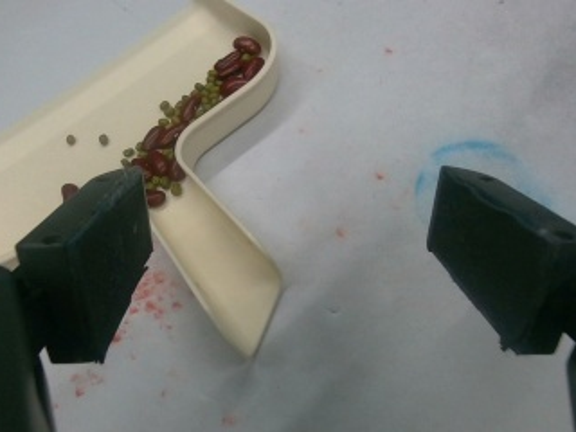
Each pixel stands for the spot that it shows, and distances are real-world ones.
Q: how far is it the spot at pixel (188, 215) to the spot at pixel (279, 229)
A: 1.6 inches
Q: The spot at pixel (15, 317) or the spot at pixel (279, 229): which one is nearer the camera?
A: the spot at pixel (15, 317)
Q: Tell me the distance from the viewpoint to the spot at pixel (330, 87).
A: 7.3 inches
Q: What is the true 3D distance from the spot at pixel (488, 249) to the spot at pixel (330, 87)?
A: 4.9 inches
